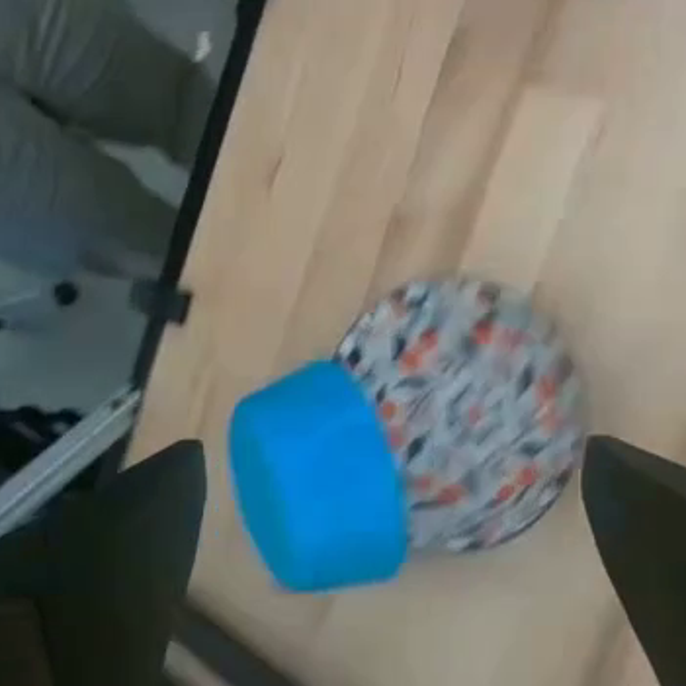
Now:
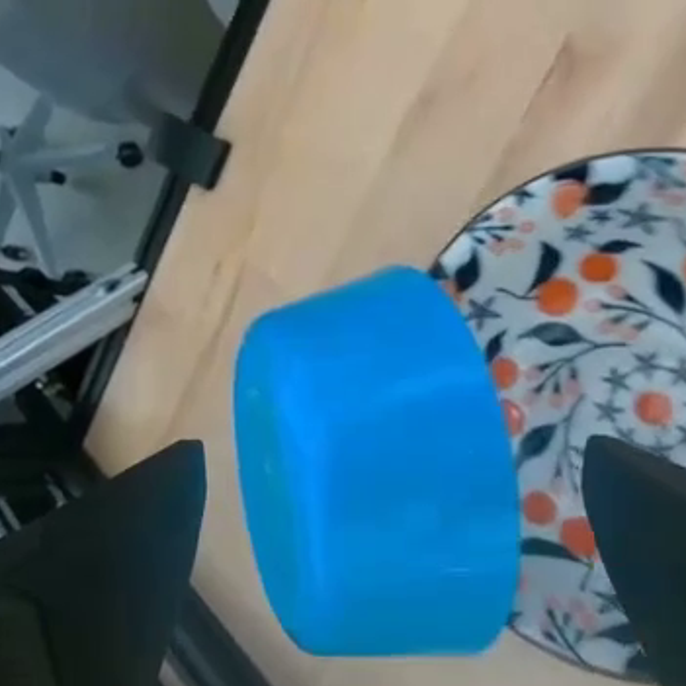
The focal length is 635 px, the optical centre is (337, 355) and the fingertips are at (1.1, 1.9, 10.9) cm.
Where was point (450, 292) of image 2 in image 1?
[347, 367]
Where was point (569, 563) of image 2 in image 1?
[442, 510]
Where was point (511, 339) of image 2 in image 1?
[389, 389]
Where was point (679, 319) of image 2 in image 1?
[476, 363]
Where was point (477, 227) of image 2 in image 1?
[355, 331]
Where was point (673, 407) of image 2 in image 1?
[483, 411]
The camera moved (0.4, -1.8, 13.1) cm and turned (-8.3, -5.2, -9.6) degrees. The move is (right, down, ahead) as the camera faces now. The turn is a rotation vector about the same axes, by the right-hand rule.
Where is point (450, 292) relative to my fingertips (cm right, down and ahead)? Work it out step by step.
Same point in image 1: (347, 367)
Lens distortion: small
Without the rotation = (347, 367) rotated by (8.3, 5.2, 9.6) degrees = (411, 281)
Shift in x = 411 - 450 = -39 px
Pixels from centre = 411 - 337 = 74 px
Depth = (focal length × move right - pixels from centre × move ahead) / shift = (635 × 0.4 - 74 × 13.1) / (-39) = (254 - 969.4) / (-39) = -715.4 / (-39) = 18.3 cm
Right of the camera = (x - centre x) × depth / focal length = (450 - 337) × 18.3 / 635 = 3.3 cm
Down from the camera = (y - centre y) × depth / focal length = (292 - 355) × 18.3 / 635 = -1.8 cm
From the fingertips = (right, down, depth) - fingertips = (3.3, -1.8, 18.3) - (1.1, 1.9, 10.9) = (2.2, -3.7, 7.4) cm
Would closing now pinch that exact spot? no
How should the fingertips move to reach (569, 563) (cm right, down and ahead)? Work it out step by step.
Same point in image 1: (442, 510)
Lens distortion: small
Without the rotation = (442, 510) rotated by (8.3, 5.2, 9.6) degrees = (479, 437)
Shift in y = 437 - 563 = -126 px
Pixels from centre = 437 - 355 = 82 px
Depth = (focal length × move down - pixels from centre × move ahead) / shift = (635 × (-1.8) - 82 × 13.1) / (-126) = (-1143 - 1074.2) / (-126) = -2217.2 / (-126) = 17.6 cm
Right of the camera = (x - centre x) × depth / focal length = (569 - 337) × 17.6 / 635 = 6.4 cm
Down from the camera = (y - centre y) × depth / focal length = (563 - 355) × 17.6 / 635 = 5.8 cm
From the fingertips = (right, down, depth) - fingertips = (6.4, 5.8, 17.6) - (1.1, 1.9, 10.9) = (5.3, 3.9, 6.7) cm
Would closing now pinch that exact spot? no
